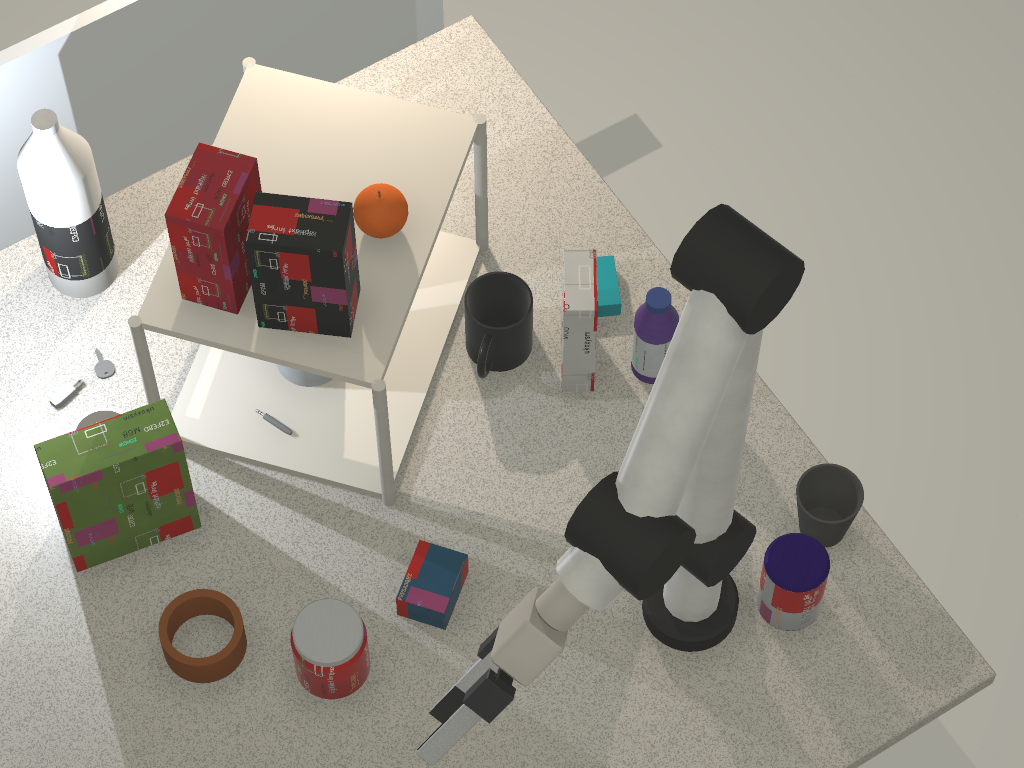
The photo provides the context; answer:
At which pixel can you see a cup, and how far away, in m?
(828, 502), 3.019 m

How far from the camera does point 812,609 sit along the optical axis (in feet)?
9.555

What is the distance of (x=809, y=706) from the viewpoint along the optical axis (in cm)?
290.4

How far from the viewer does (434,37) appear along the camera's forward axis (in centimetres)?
338.5

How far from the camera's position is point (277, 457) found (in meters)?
3.052

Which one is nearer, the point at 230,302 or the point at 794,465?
the point at 230,302

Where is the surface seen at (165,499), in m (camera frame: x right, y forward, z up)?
(-0.394, 2.931, -0.131)

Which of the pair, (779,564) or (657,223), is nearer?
(779,564)

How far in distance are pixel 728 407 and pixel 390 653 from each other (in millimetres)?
626

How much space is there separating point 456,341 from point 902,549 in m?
0.873

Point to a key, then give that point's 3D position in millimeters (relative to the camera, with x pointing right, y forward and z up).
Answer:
(103, 367), at (-496, 3125, 20)

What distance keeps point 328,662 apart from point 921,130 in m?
1.652

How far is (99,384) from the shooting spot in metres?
3.117

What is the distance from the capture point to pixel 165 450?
284.2cm

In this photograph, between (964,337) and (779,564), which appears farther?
(964,337)

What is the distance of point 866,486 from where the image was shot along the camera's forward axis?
3.735 meters

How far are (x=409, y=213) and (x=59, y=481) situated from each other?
0.494 m

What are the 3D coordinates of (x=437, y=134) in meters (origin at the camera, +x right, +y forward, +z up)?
(-0.086, 2.974, 0.288)

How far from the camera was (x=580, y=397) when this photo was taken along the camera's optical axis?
310.8 centimetres
